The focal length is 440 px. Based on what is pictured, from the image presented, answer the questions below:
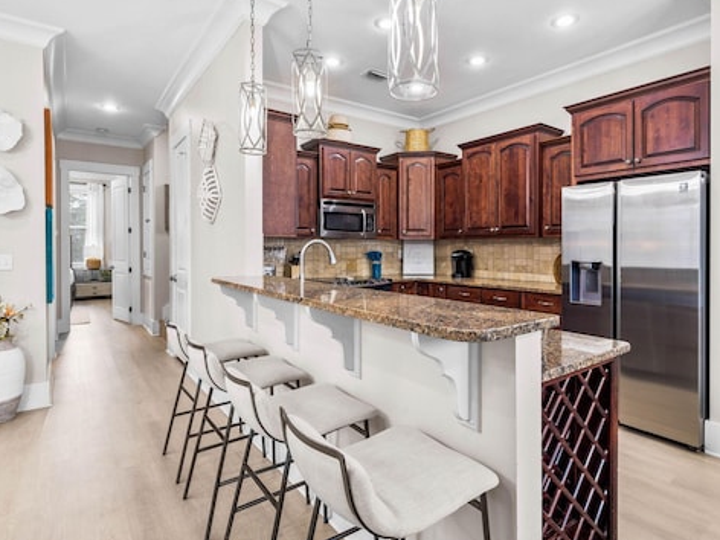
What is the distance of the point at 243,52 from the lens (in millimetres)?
3094

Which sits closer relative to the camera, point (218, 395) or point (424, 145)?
point (218, 395)

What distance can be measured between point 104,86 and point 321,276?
291cm

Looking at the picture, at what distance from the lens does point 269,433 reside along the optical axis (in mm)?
1561

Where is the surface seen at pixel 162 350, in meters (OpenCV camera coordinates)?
(-2.32, 0.94, 5.54)

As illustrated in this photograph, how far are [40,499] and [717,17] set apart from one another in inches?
179

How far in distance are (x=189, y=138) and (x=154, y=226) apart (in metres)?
2.30

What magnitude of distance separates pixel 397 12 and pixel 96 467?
287cm

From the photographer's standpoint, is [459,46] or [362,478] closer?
[362,478]

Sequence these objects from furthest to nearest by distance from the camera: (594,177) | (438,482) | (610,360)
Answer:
(594,177) → (610,360) → (438,482)

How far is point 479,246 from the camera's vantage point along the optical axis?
5.03 metres

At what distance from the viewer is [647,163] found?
2799 mm

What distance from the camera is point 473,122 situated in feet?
16.4

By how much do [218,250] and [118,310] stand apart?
5.04 meters

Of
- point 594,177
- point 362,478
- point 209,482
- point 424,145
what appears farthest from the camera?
point 424,145

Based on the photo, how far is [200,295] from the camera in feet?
13.3

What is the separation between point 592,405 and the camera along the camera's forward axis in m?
1.54

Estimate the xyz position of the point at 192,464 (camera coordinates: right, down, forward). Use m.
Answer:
(-0.84, 0.99, 2.39)

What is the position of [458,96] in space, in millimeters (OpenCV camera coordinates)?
(1095, -1914, 4754)

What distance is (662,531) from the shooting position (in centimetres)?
189

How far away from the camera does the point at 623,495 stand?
2.19 meters

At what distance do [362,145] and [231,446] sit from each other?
3.27m

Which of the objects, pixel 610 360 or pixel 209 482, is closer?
pixel 610 360
